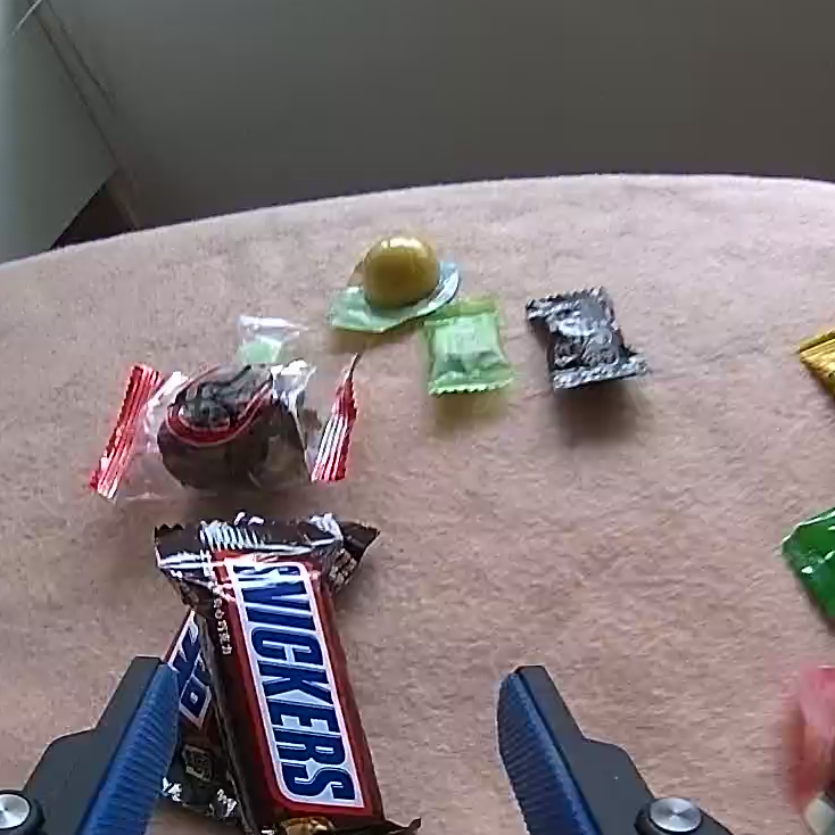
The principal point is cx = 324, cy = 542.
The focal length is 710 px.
I need the 3D location of the brown round sweet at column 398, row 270 in the camera's coordinate frame (x right, y up, z backward). What is it in inches?

(0.9, 3.0, -8.9)

I need the 3D location of the black snack packet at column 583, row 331 in the camera's coordinate frame (x right, y up, z backward). What is it in inches?

(2.8, 1.9, -7.4)

